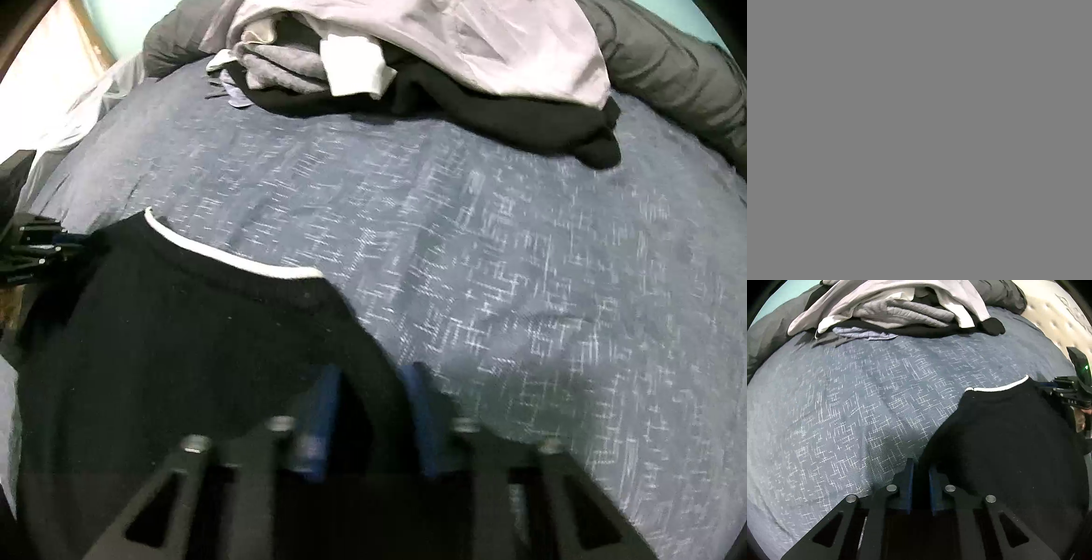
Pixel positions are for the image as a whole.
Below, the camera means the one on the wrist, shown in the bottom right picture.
How much more distant than the white-trimmed collar seen at 999,388 is point 1003,340?
A) 0.03 metres B) 0.11 metres C) 0.06 metres D) 0.02 metres
Answer:
B
Is it point 998,445 or point 938,501 that's farther from the camera?
A) point 938,501 B) point 998,445
Answer:
B
How much distance lies between the blue-grey bedspread seen at 855,409 and the white-trimmed collar seen at 999,388, point to point?
A) 0.20 metres B) 0.61 metres C) 1.07 metres D) 0.35 metres
Answer:
A
Please report the distance between the lens and the blue-grey bedspread seen at 855,409.
A) 0.07 metres B) 0.61 metres C) 0.15 metres D) 0.30 metres
Answer:
C
what is distance of the black sweater seen at 1006,441 to the camera
A) 0.37 metres B) 0.22 metres C) 0.62 metres D) 0.13 metres
Answer:
D
Guess how far point 986,395 is from the lens.
A) 0.34 metres B) 0.16 metres
Answer:
B
How far is point 983,436 from where the picture was taken?
A) 0.26 metres B) 0.14 metres
Answer:
B
Is point 827,421 out past 0.23 metres from the camera?
A) Yes B) No
Answer:
B
